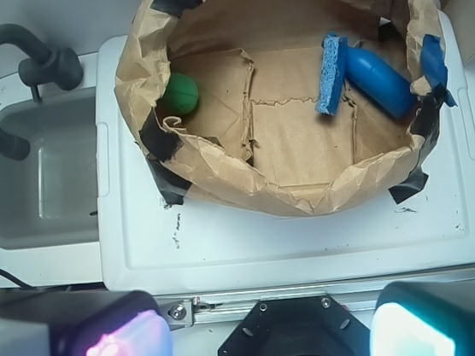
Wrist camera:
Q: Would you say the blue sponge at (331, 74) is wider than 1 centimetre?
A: Yep
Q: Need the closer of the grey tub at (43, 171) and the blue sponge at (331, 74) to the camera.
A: blue sponge
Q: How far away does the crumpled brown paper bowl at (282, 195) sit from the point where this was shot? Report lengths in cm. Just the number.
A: 15.9
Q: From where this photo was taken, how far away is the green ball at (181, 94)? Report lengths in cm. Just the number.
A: 26.5
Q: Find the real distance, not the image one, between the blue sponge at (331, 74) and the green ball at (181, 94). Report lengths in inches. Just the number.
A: 5.6
